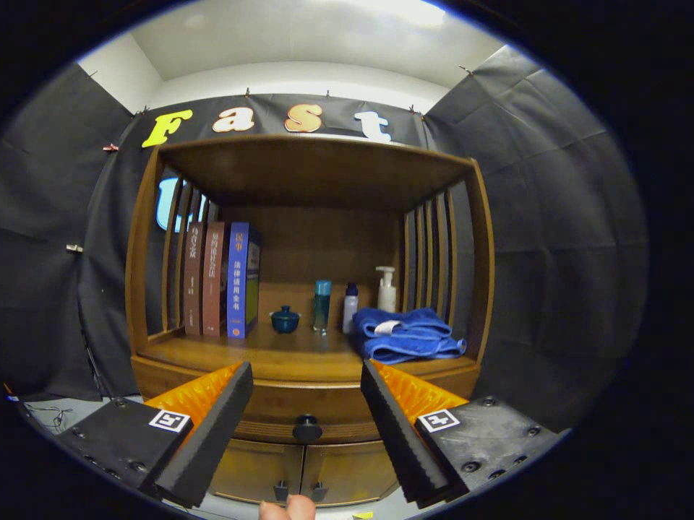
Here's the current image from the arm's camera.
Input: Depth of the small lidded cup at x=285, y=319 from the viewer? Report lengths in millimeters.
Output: 475 mm
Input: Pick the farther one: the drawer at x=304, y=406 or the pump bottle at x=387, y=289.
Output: The pump bottle
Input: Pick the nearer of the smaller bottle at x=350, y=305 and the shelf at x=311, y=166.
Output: The shelf
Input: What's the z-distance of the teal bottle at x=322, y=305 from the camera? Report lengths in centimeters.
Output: 51.2 cm
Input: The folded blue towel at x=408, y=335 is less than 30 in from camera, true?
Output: Yes
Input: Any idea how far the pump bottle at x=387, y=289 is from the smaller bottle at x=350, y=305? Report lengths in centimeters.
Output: 9.8 cm
